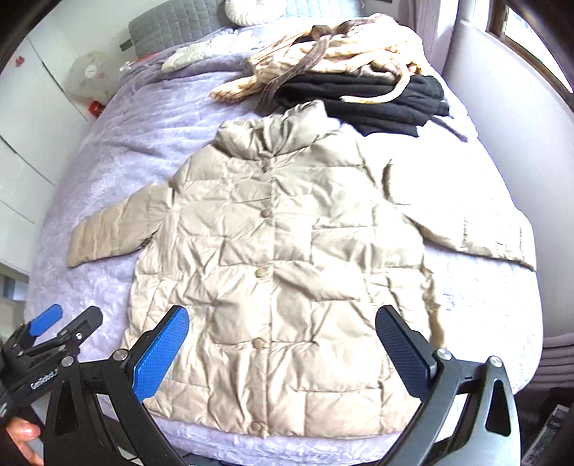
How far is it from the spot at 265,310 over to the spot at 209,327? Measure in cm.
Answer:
8.8
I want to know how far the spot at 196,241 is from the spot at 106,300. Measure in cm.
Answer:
28.0
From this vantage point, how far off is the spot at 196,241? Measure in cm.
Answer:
36.3
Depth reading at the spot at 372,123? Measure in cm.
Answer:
40.3
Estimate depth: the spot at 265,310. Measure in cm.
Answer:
29.7
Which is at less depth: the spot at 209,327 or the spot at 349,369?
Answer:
spot at 349,369
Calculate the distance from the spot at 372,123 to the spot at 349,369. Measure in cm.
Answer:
47.0
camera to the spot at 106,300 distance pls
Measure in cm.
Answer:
37.2
